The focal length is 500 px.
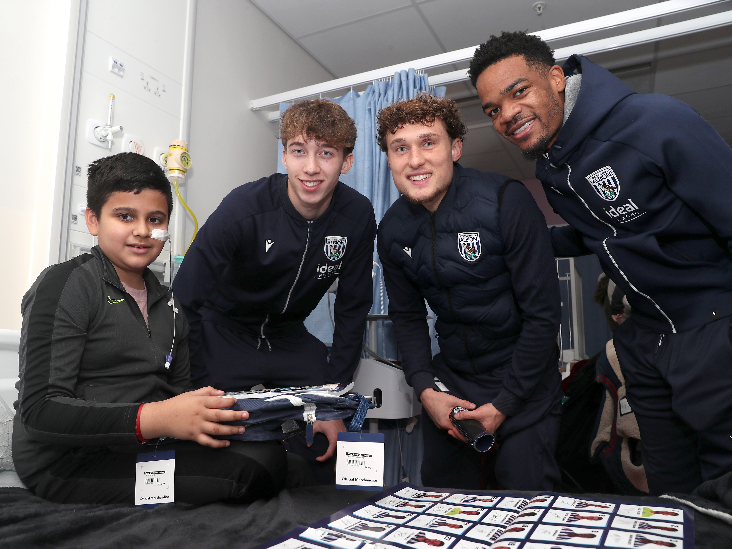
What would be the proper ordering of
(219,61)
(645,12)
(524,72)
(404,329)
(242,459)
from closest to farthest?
(242,459), (524,72), (404,329), (645,12), (219,61)

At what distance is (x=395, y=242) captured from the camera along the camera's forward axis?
4.77 ft

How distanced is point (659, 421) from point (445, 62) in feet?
5.67

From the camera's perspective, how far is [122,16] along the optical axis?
1.94 m

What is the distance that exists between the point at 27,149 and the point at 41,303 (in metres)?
0.96

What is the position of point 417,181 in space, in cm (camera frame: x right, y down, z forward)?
(14, -25, 136)

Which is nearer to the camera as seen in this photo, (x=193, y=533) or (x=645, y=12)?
(x=193, y=533)

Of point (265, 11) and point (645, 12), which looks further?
point (265, 11)

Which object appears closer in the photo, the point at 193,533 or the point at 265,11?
the point at 193,533

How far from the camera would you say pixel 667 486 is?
127 cm

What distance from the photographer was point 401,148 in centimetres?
139

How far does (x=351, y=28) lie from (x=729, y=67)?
7.95 feet

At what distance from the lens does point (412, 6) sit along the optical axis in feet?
8.82

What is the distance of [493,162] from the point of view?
4833 millimetres

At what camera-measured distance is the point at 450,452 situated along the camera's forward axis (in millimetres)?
1446

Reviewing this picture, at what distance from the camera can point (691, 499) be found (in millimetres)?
845

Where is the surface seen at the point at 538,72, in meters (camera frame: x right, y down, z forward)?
(0.44, -0.51, 1.30)

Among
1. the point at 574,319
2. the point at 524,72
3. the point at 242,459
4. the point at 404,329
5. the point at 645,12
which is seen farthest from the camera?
the point at 574,319

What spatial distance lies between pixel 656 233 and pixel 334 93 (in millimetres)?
2187

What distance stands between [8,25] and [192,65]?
81cm

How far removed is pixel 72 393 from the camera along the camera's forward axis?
885mm

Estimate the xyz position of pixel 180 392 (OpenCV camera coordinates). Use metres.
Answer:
(-0.41, 0.26, 1.11)

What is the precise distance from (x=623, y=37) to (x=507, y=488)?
1.88m
